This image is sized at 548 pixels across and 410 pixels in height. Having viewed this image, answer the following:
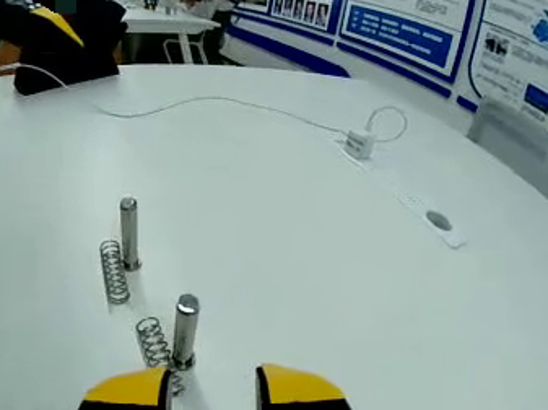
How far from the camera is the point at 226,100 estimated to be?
1.999ft

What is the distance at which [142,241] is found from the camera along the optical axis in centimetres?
26.3

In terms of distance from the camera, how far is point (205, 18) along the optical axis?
2.345m

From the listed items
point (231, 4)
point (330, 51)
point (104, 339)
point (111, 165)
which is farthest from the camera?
point (330, 51)

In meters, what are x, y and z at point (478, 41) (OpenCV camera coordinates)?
(1.331, -0.995, 1.694)

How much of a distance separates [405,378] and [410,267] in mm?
130

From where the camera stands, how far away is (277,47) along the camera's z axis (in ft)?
11.434

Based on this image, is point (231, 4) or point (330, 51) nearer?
point (231, 4)

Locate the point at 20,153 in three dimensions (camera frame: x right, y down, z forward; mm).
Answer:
(-299, -63, 325)

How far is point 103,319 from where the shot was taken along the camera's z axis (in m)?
0.193

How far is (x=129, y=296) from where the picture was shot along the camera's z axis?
215 millimetres

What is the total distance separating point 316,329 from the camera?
0.766 feet

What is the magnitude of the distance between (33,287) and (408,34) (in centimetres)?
260.3

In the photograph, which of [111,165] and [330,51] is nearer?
[111,165]

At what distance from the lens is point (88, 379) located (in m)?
0.156

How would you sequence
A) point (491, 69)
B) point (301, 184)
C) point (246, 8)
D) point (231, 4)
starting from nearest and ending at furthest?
point (301, 184), point (491, 69), point (231, 4), point (246, 8)

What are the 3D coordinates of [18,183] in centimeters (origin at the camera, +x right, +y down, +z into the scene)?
(-26.0, -2.4, 28.1)

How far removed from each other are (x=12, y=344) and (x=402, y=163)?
56.9 cm

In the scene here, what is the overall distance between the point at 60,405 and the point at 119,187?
0.225 meters

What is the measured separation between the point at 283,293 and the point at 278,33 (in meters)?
3.690

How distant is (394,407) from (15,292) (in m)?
0.272

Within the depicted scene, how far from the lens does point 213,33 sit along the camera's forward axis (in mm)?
2421

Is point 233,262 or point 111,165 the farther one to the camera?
point 111,165
